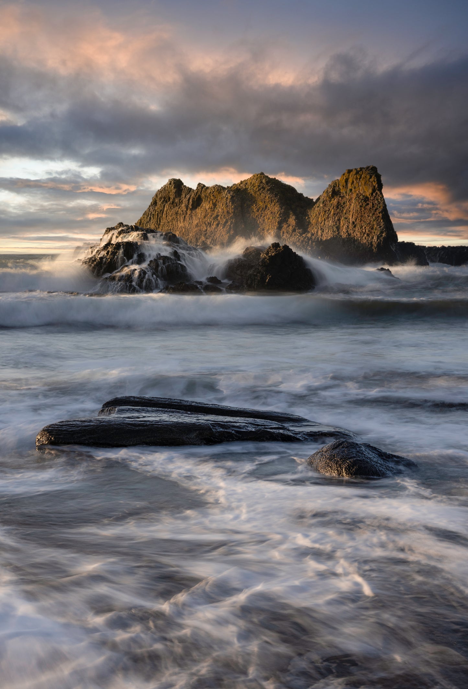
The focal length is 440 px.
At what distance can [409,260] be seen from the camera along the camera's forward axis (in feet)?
238

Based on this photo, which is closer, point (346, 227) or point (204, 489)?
point (204, 489)

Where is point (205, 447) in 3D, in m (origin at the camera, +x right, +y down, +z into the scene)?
(-0.29, 1.03, 4.41)

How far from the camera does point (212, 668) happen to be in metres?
1.70

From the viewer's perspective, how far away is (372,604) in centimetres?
207

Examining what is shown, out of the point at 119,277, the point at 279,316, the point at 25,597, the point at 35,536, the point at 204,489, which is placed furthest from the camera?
the point at 119,277

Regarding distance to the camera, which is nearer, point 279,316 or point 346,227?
point 279,316

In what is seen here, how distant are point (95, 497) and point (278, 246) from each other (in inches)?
1019

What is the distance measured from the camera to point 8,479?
3.71 meters

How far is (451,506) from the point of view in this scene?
312 cm

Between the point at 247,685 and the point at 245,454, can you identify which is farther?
the point at 245,454

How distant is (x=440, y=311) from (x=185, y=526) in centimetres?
2109

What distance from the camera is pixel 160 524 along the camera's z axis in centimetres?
289

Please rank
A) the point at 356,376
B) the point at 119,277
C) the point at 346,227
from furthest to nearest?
the point at 346,227 > the point at 119,277 > the point at 356,376

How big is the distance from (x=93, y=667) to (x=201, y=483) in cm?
196

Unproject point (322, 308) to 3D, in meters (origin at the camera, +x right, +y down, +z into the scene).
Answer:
(4.50, -1.81, 22.22)

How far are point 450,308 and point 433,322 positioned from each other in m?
3.76

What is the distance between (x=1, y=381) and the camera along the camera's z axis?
781 cm

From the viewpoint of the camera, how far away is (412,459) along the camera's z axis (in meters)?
4.20

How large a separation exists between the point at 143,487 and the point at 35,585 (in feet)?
4.41

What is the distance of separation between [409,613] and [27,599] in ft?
5.80

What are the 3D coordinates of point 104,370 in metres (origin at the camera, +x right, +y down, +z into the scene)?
(-2.55, 0.51, 8.65)

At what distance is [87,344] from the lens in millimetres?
13086
